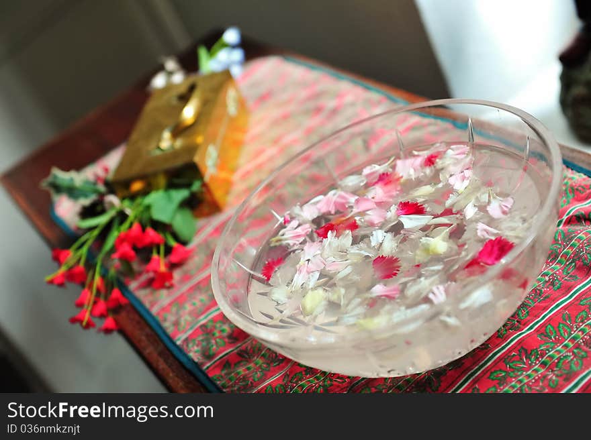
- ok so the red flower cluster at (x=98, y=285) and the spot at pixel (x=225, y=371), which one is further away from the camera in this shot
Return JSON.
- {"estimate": "red flower cluster at (x=98, y=285)"}
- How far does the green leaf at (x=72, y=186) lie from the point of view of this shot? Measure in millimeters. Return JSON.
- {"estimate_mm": 967}
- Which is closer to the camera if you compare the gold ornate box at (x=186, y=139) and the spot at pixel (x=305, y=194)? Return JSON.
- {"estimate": "spot at pixel (x=305, y=194)"}
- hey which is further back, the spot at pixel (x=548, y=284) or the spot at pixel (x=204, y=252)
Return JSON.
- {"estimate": "spot at pixel (x=204, y=252)"}
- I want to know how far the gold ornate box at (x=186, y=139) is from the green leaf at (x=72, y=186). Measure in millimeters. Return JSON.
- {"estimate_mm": 124}
